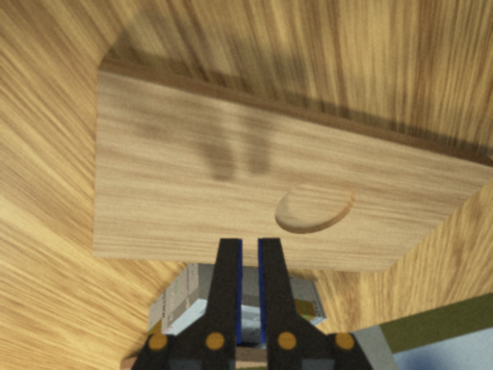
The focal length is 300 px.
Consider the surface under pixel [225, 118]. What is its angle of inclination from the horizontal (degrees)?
approximately 0 degrees

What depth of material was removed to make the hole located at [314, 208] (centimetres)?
approximately 0.4 centimeters

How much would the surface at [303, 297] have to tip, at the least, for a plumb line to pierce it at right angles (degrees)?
approximately 90 degrees

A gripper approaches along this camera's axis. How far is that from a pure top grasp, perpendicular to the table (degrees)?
approximately 45 degrees

